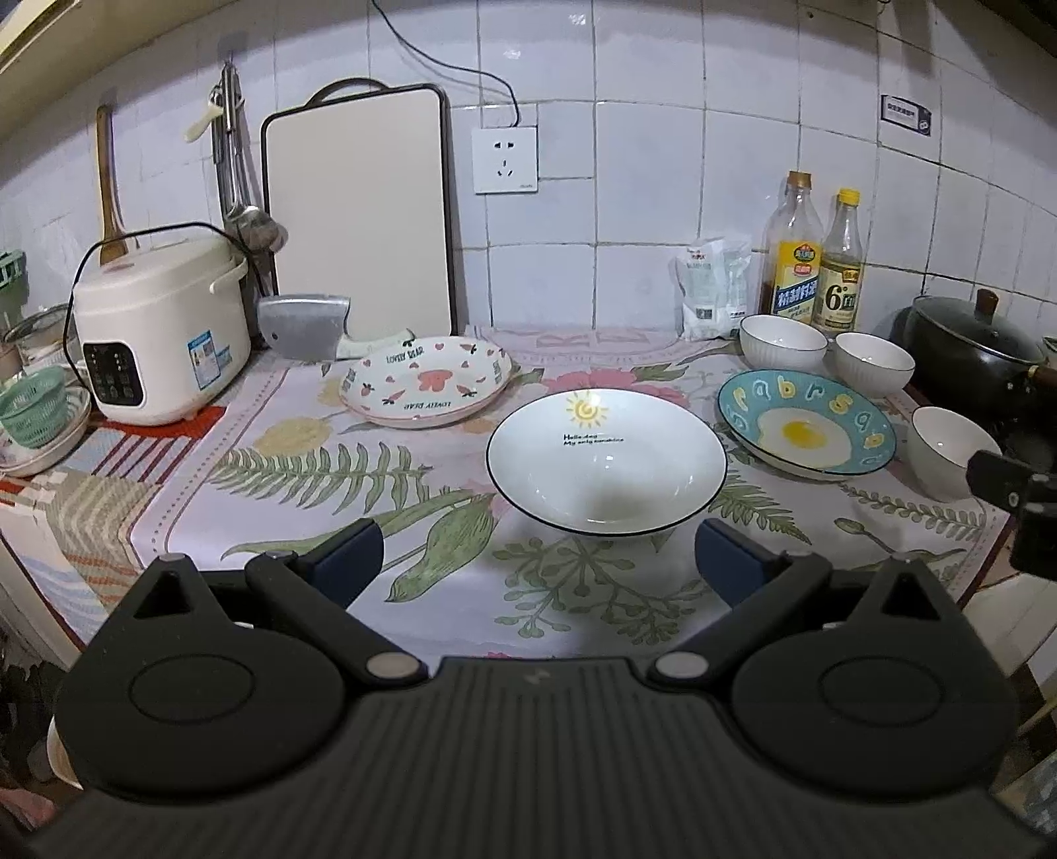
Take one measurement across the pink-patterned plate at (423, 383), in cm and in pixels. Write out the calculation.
True size ≈ 19.5 cm
Opposite edges: (341, 389), (509, 377)
Size in pixels = sqrt((509 - 341)^2 + (389 - 377)^2) = 168 px
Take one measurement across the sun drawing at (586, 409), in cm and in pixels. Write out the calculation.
True size ≈ 4.2 cm
Opposite edges: (566, 409), (607, 409)
Size in pixels = 607 - 566 = 41 px
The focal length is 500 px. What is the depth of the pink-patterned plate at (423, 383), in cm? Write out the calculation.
Depth = focal length * true size / size in pixels = 500 * 19.5 / 168 = 58.0 cm
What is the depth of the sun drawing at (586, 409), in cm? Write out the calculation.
Depth = focal length * true size / size in pixels = 500 * 4.2 / 41 = 51.2 cm
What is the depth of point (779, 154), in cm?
58.1
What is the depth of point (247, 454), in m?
0.474
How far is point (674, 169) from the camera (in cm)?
60.8
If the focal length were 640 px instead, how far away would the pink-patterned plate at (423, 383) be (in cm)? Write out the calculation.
Depth = focal length * true size / size in pixels = 640 * 19.5 / 168 = 74.3 cm
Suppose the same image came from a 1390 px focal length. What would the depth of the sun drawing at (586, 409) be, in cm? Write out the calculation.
Depth = focal length * true size / size in pixels = 1390 * 4.2 / 41 = 142.4 cm
